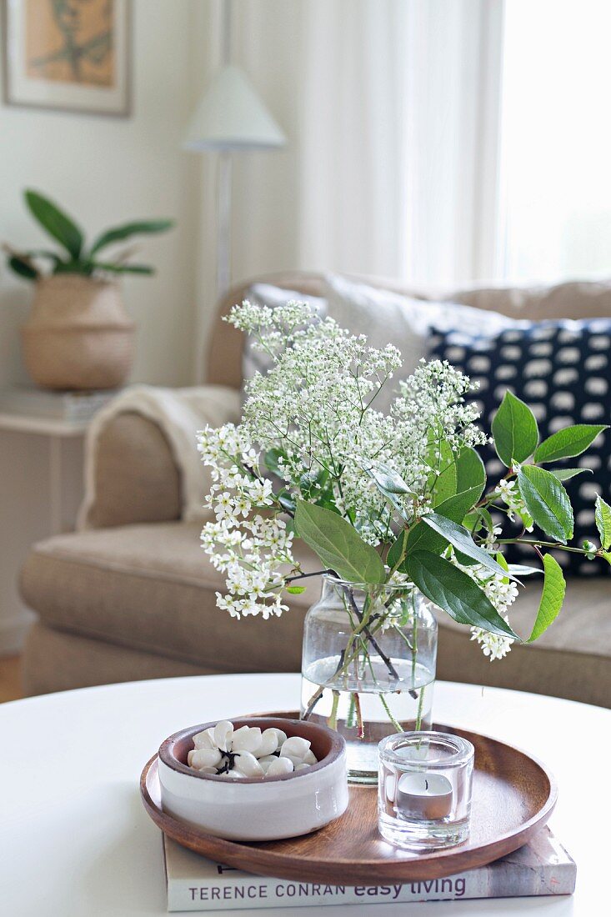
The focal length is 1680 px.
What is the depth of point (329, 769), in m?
1.450
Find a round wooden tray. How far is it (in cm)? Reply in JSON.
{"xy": [361, 841], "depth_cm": 145.0}
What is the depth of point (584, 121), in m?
3.202
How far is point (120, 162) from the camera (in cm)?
368.6
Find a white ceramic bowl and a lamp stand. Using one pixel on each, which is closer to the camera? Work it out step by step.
White ceramic bowl: pixel (256, 792), depth ≈ 141.9 cm
Lamp stand: pixel (224, 225), depth ≈ 370.0 cm
Compare the depths: 141.9 < 370.0
Answer: white ceramic bowl
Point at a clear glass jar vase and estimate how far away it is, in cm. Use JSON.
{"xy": [368, 666], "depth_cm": 151.5}
